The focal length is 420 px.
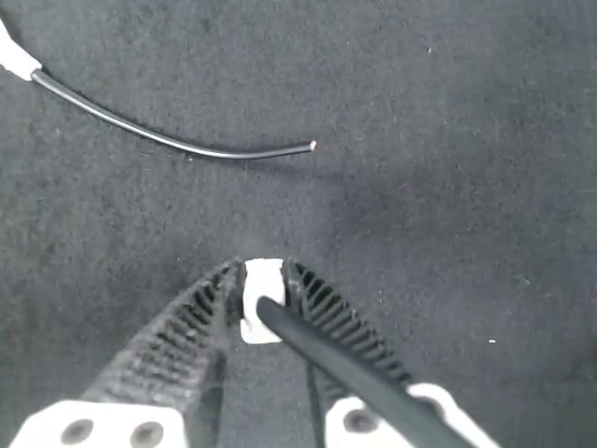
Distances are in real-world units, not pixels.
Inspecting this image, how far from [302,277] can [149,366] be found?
0.05 m

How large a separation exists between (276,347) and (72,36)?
0.520ft

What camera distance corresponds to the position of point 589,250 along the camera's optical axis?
0.18 meters

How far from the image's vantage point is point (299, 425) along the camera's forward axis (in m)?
0.18

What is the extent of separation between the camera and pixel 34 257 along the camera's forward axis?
180 millimetres

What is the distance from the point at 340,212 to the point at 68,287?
0.393 feet

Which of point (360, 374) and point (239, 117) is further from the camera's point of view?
point (239, 117)

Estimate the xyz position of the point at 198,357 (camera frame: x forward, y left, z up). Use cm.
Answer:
(8.9, 2.0, -2.9)

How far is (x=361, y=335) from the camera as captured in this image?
0.314 feet

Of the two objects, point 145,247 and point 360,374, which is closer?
point 360,374

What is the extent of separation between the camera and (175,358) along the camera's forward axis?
0.09 m

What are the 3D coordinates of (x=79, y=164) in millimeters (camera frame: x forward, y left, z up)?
(181, 91, 23)

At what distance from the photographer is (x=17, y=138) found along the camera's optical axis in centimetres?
18.1

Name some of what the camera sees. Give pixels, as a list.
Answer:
- small white two-prong plug (262, 297)

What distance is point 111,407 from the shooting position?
0.07 metres

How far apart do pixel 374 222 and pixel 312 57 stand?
0.08 m

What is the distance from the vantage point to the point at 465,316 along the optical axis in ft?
0.59
